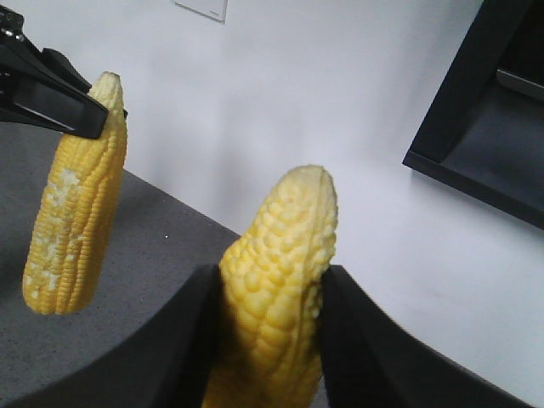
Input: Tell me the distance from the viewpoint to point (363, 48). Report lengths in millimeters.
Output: 498
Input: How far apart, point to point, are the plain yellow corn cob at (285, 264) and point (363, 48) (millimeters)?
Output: 449
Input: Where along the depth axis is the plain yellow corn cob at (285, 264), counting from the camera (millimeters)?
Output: 106
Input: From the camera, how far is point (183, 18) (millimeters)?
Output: 604
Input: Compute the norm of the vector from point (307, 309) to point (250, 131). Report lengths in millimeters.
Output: 564
